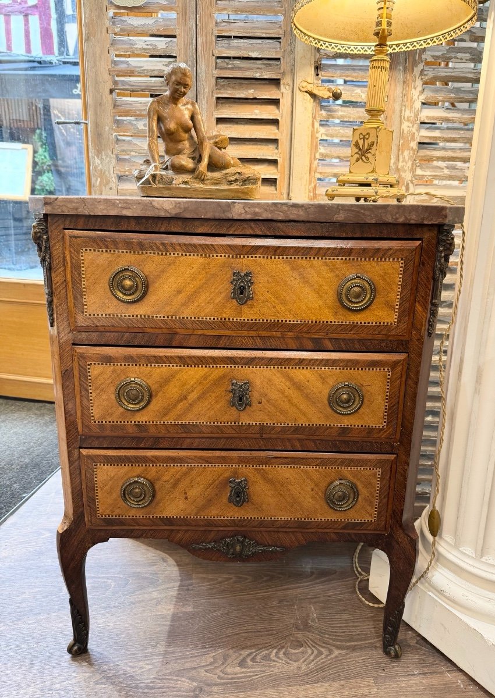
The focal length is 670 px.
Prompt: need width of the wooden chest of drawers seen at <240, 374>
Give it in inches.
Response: around 22.6 inches

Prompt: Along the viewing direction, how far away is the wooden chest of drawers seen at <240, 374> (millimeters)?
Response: around 1032 millimeters

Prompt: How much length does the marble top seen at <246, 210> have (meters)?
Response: around 0.624 meters

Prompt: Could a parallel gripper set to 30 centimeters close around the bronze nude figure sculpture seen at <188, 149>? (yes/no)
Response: yes

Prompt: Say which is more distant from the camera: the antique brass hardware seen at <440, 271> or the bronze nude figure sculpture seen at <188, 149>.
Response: the bronze nude figure sculpture

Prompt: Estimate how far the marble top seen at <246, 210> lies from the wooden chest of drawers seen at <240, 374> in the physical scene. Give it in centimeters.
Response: around 25.1 centimeters

